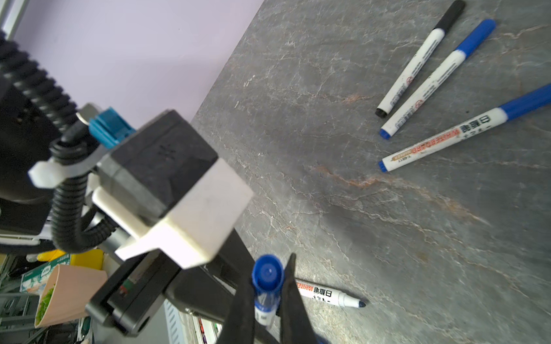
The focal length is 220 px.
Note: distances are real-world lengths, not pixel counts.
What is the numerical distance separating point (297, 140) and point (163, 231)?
0.945 feet

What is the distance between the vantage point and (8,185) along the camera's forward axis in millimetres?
101

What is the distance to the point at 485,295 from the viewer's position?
0.588 feet

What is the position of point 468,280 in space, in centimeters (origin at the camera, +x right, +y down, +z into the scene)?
(15.3, 8.0, 18.7)

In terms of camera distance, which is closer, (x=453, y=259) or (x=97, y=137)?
(x=97, y=137)

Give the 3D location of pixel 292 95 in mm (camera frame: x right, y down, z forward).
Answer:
(28, -125, 377)

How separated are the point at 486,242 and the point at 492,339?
0.063 metres

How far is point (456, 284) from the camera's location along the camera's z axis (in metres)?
0.190

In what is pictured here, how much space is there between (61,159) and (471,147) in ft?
0.946

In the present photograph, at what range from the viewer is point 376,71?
28.8 centimetres

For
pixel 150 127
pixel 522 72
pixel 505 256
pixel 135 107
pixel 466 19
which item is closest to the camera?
pixel 150 127

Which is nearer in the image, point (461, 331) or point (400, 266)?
point (461, 331)

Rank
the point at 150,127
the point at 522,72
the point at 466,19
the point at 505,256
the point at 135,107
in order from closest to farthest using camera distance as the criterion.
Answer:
the point at 150,127, the point at 505,256, the point at 522,72, the point at 466,19, the point at 135,107

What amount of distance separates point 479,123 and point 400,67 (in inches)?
4.38

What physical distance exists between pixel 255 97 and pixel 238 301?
416 mm

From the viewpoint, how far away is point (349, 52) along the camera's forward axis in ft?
1.068

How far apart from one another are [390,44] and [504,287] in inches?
10.30

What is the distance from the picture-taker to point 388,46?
0.288 meters

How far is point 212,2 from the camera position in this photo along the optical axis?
0.526m

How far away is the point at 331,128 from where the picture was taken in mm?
308

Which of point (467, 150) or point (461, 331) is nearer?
point (461, 331)

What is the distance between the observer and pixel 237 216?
79 mm

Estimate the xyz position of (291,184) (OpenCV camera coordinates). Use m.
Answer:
(0.022, 0.016, 0.324)
